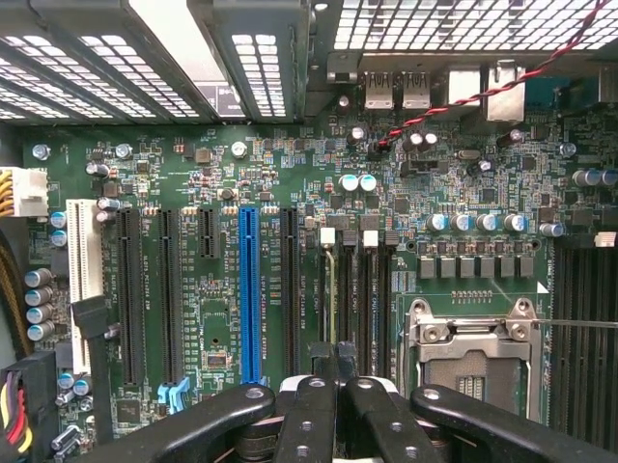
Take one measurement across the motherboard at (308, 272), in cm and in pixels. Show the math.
True size ~ 27.3 cm
Edges: (31, 290), (552, 258)
Size in pixels = sqrt((552 - 31)**2 + (290 - 258)**2) = 522 px
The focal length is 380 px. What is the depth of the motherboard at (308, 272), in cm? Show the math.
Distance from the camera = focal length * true size / size in pixels = 380 * 27.3 / 522 = 19.9 cm
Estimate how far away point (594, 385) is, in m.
0.205
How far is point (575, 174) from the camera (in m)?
0.199
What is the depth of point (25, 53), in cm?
10.9
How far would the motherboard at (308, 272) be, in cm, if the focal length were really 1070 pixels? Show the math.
Distance from the camera = focal length * true size / size in pixels = 1070 * 27.3 / 522 = 56.0 cm
